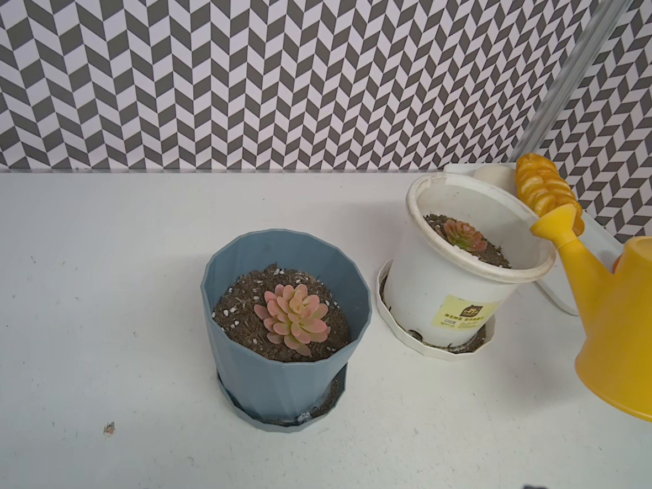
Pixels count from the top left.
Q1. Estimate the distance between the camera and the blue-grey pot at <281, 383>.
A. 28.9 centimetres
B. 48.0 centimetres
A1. A

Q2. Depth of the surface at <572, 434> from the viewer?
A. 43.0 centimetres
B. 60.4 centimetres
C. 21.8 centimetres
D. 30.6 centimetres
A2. A

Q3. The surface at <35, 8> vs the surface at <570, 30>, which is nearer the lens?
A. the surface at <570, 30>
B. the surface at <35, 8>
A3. B

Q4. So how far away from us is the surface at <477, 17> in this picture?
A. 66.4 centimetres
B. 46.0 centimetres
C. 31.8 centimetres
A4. A

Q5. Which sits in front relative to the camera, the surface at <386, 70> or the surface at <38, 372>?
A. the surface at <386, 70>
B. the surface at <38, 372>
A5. B

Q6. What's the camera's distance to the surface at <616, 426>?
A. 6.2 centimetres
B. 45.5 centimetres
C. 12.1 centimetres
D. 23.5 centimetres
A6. B

